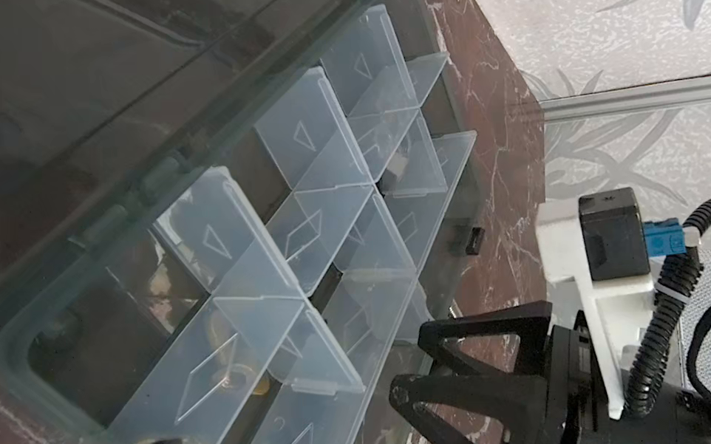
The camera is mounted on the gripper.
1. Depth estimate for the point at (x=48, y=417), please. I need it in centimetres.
Roughly 15.1 cm.
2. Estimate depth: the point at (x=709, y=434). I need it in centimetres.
Roughly 21.0 cm.
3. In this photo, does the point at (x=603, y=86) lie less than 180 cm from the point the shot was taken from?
Yep.
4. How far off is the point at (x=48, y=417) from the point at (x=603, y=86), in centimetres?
Roughly 86.5 cm.
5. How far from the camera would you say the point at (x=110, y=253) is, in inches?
Roughly 6.3 in.
